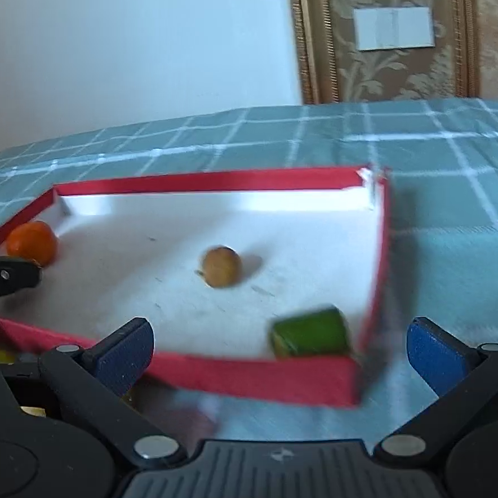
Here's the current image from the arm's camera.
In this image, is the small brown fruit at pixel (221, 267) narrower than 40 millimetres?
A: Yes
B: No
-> A
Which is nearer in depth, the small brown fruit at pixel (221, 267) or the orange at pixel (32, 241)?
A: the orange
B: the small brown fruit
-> B
